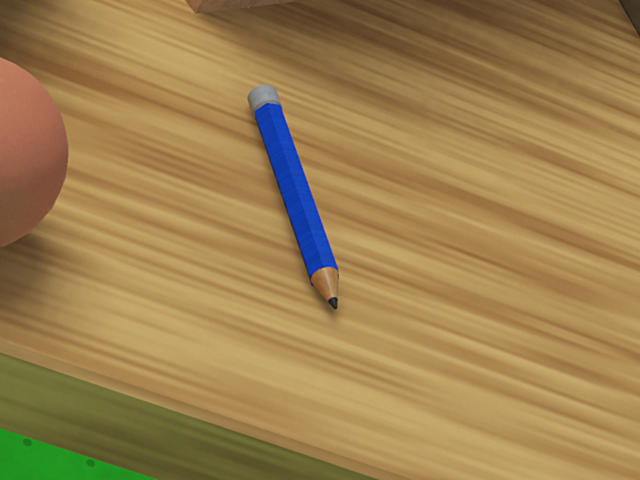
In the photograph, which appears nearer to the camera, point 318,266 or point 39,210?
point 39,210

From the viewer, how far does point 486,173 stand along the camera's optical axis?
1.984 ft

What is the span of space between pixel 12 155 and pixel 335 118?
6.36 inches

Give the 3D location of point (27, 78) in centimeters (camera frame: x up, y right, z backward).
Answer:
(3.9, -7.1, -46.3)

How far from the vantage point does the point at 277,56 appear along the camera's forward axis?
0.60m

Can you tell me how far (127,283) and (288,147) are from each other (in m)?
0.08

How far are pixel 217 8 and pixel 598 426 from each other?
180mm

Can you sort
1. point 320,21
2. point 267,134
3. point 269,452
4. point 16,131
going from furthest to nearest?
1. point 320,21
2. point 267,134
3. point 269,452
4. point 16,131

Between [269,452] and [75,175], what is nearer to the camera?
[269,452]

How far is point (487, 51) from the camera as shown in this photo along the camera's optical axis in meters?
0.66

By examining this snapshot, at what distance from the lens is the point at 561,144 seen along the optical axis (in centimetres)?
63.5

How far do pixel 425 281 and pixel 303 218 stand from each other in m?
0.04

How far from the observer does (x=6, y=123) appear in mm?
450

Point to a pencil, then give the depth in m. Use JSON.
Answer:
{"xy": [295, 192], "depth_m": 0.543}

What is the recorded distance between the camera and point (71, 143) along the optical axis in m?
0.53

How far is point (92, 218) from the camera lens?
1.677ft

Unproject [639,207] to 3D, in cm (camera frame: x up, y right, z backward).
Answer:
(1.1, 10.6, -62.9)

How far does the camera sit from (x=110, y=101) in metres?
0.55
